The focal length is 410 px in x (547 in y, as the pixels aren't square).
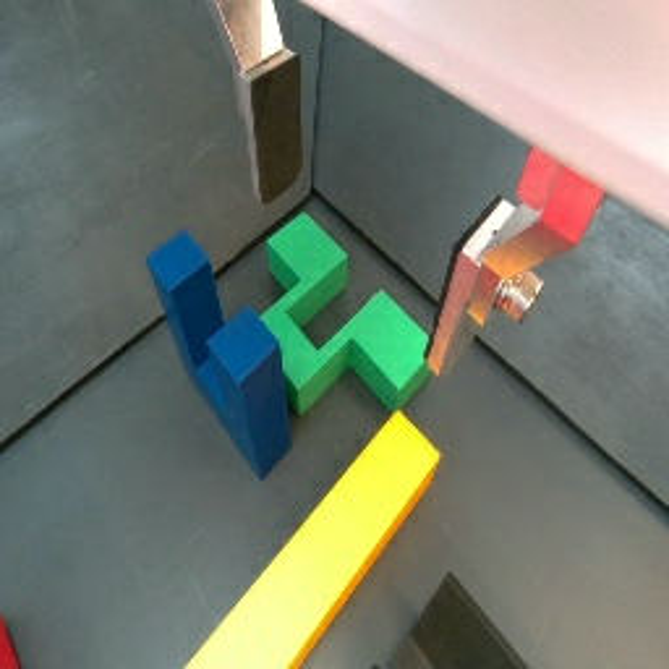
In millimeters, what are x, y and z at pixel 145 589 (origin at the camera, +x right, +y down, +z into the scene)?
(-118, 123, 264)

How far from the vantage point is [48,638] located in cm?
25.1

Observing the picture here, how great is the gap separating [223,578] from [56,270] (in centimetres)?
21.8

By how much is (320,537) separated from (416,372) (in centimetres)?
12.0

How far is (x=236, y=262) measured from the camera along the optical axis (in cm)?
39.7

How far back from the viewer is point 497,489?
29.5 centimetres

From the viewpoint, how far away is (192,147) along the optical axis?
14.36 inches

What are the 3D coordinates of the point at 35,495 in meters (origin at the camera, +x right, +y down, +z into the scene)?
(-0.210, 0.085, 0.292)

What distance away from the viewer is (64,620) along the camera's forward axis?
0.837 feet

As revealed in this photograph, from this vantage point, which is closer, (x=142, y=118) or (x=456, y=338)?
(x=456, y=338)

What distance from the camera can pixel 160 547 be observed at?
0.28 meters

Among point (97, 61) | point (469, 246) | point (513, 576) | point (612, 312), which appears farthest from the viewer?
point (97, 61)

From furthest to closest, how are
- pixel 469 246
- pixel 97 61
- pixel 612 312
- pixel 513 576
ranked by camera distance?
pixel 97 61 → pixel 612 312 → pixel 513 576 → pixel 469 246

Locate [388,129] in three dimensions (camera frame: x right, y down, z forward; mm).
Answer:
(59, -149, 390)

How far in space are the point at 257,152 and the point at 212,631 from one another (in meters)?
0.22

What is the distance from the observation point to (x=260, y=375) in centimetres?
23.0

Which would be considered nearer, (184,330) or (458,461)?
(184,330)

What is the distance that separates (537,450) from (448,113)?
0.22 m

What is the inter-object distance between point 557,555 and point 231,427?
0.763 ft

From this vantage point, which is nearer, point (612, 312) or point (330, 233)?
point (612, 312)

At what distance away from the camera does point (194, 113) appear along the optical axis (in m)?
0.36

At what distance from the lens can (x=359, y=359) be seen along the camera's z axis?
12.85 inches

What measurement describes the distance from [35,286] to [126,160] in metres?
0.10
